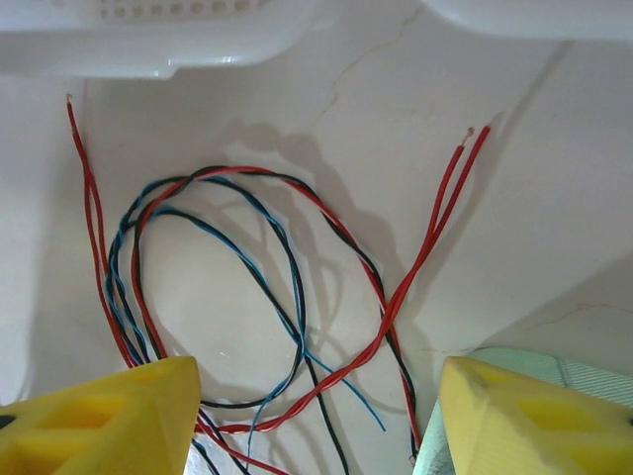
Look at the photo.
- Is the white basket at x=102, y=39 left or right of the robot hand?
- Left
- How much does the wrist need to advance for the fingertips to be even with the white basket at x=102, y=39 (cm)? Round it.
- 8 centimeters
- Up or down, in the image from the gripper's camera, to point the fingers at the white basket at x=102, y=39?
- Up
